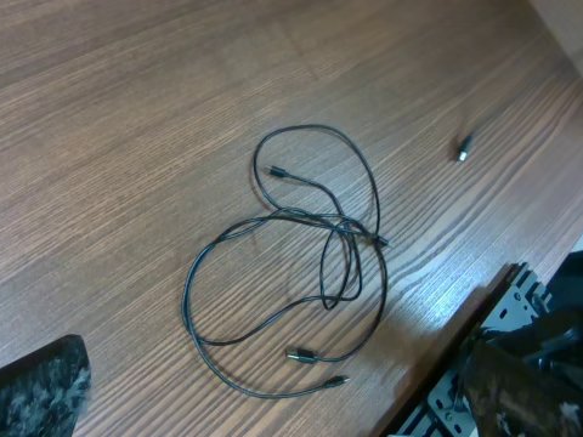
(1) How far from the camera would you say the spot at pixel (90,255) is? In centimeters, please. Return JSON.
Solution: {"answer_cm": 36}
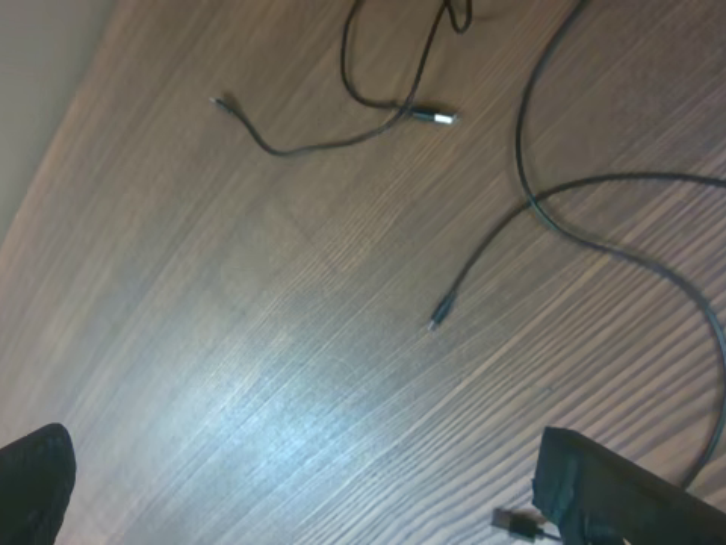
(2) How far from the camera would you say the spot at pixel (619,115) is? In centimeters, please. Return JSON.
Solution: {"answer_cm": 33}
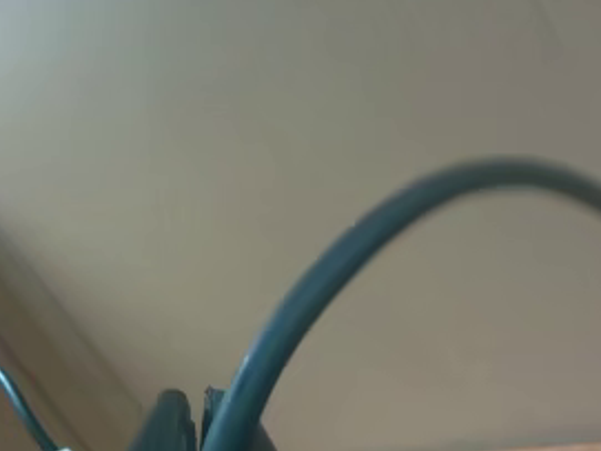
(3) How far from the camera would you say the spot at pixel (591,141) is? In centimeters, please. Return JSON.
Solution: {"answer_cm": 63}
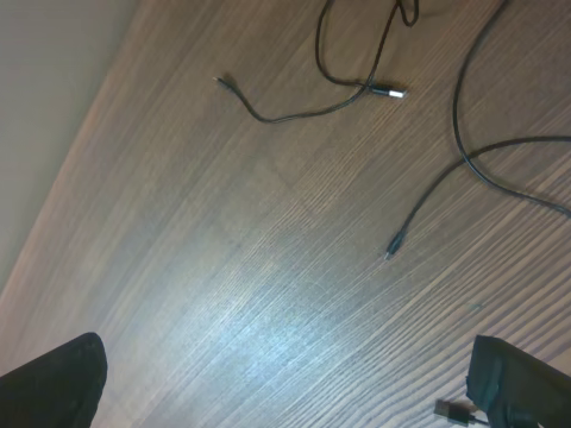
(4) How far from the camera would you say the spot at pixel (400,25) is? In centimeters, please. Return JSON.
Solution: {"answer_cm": 35}
